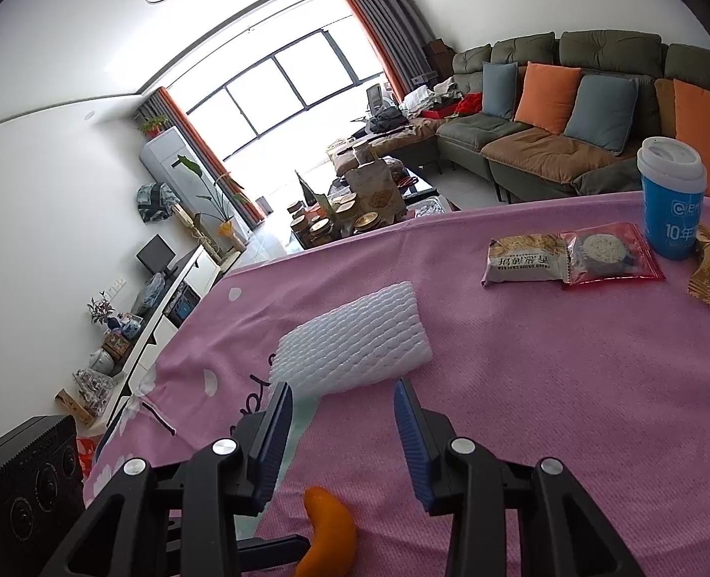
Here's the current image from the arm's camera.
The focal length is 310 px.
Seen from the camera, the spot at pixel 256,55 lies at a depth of 3290 mm.
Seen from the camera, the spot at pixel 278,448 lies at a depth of 86 mm.
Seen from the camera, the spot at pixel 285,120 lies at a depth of 4074 mm.
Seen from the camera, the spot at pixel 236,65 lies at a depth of 3289 mm.
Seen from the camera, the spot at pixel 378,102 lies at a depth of 2738 mm.
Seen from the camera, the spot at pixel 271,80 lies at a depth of 3697 mm.
